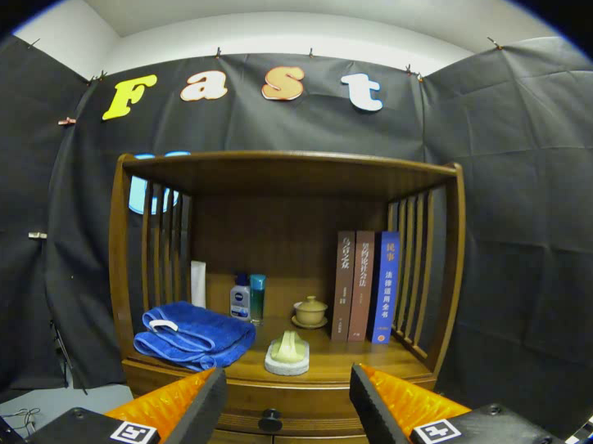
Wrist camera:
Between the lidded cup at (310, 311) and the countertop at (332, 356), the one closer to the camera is the countertop.
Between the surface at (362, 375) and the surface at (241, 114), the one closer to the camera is the surface at (362, 375).
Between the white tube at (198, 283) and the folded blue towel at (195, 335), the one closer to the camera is the folded blue towel.
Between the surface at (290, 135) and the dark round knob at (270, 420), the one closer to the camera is the dark round knob at (270, 420).
